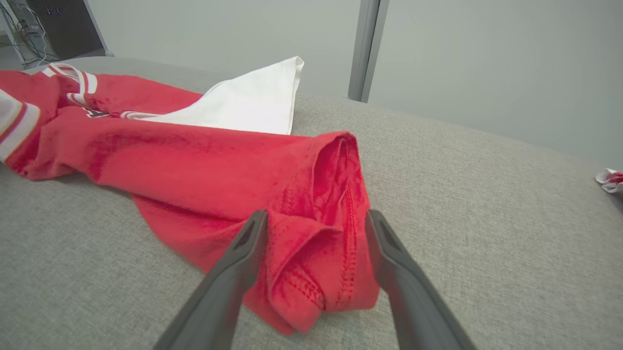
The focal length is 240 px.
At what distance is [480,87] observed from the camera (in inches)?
19.73

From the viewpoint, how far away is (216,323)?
2.42 inches

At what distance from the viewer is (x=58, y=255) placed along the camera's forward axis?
14.0 cm

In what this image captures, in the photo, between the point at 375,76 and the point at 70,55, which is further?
the point at 70,55

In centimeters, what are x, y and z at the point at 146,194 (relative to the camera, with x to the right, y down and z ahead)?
(-11.1, 0.1, 16.0)

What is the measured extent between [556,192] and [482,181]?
0.072 metres

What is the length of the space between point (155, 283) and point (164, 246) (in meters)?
0.023

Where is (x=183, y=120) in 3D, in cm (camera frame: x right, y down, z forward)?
(-11.2, -6.4, 21.1)

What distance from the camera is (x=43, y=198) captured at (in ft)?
0.555

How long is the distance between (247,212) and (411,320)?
3.92 inches

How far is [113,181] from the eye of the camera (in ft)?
0.553

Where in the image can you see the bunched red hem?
[321, 253]

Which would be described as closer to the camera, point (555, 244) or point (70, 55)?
point (555, 244)

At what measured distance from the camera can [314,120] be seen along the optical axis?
0.885 feet

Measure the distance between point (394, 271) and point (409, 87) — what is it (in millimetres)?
594

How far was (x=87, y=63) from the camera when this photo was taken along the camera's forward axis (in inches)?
17.20

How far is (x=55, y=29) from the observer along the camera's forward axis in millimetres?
1311
